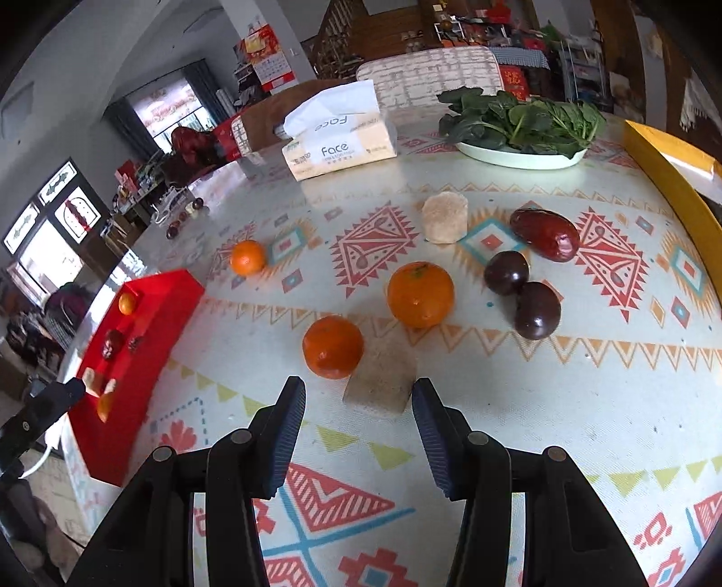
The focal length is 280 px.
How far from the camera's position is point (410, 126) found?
0.367m

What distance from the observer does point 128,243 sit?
9.893 ft

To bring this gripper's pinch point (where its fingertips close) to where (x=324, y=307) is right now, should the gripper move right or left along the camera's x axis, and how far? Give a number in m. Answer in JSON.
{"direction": "left", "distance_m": 0.023}

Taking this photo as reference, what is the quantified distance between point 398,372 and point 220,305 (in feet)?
0.631

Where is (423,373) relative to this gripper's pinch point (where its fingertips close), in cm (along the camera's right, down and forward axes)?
(3.3, -0.5, 0.9)

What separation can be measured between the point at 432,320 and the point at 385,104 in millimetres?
773

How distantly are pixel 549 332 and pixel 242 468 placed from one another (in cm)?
13.9

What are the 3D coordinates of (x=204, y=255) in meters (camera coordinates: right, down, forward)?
(-0.203, -0.076, 0.326)

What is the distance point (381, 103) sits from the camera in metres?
0.629

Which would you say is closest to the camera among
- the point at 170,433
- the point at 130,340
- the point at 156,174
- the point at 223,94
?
the point at 170,433

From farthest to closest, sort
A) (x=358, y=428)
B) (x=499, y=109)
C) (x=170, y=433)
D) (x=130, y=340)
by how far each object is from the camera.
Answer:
(x=130, y=340), (x=499, y=109), (x=170, y=433), (x=358, y=428)

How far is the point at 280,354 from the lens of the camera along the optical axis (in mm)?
179

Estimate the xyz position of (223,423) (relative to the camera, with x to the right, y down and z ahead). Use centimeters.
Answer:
(-8.9, 7.4, 16.0)

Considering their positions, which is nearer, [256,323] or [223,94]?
[256,323]

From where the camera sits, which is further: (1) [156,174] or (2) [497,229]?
(1) [156,174]

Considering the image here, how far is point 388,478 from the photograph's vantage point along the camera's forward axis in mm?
111

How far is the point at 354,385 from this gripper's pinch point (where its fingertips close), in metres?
0.014

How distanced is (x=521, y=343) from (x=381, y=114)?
0.299 metres

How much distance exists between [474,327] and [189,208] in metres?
0.606

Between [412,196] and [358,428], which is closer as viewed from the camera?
[358,428]

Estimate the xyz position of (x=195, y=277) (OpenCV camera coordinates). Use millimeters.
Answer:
(-197, -42, 298)

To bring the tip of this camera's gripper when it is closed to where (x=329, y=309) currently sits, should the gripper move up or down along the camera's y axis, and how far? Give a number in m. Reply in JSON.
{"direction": "up", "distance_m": 0.038}

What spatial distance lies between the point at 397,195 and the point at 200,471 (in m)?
0.256

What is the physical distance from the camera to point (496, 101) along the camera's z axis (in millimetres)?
198

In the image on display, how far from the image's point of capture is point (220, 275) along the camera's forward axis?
0.897 feet

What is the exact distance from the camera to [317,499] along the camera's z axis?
4.50 inches

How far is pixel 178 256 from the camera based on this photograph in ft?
1.217
